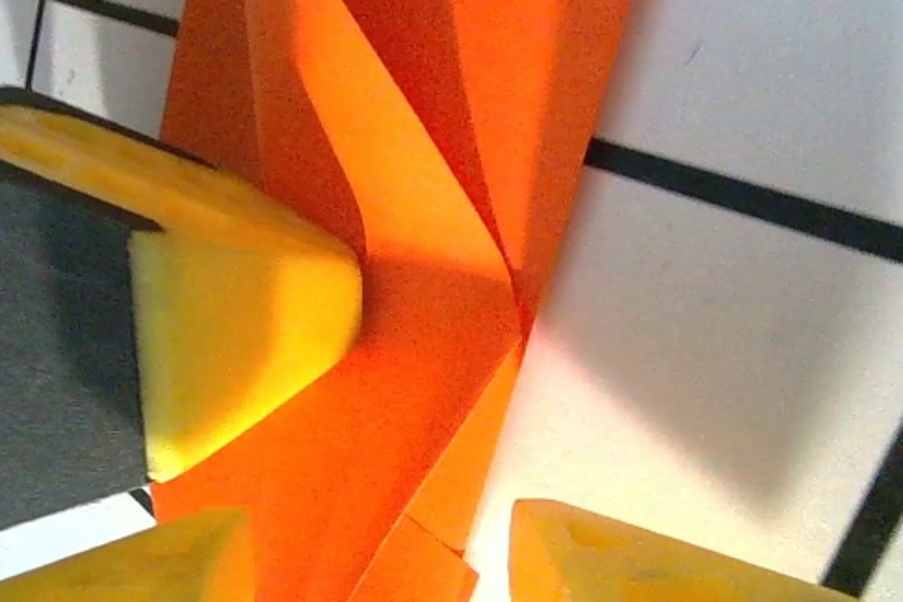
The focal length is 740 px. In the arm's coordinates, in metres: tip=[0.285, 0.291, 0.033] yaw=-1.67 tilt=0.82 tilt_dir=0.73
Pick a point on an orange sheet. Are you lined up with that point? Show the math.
Orange sheet: at (402, 26)
Going straight down, the gripper lands at: (466, 505)
Error right in the image ≈ -0.007 m
Error up in the image ≈ 0.074 m
Image right, in the arm's axes = (cos(yaw), sin(yaw)) = (cos(-1.67), sin(-1.67)) = (-0.099, -0.995)
Image up, in the arm's axes = (-sin(yaw), cos(yaw)) = (0.995, -0.099)
Move = error right * image right + error up * image up = -0.007 * (-0.099, -0.995) + 0.074 * (0.995, -0.099) = (0.074, 0.000) m
Goal = tip + move = (0.285, 0.291) + (0.074, 0.000) = (0.359, 0.291) m
Length of the move = sqrt(0.074^2 + 0.000^2) = 0.074 m
Lined up (within 0.02 m)? 0.074 >= 0.02, so no
